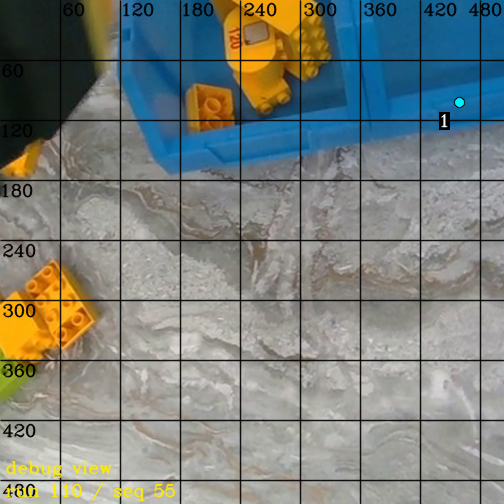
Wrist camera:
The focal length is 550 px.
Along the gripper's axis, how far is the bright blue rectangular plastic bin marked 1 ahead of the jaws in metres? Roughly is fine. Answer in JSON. {"result_m": 0.26}
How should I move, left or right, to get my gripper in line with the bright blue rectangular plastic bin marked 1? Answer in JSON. {"result": "right"}
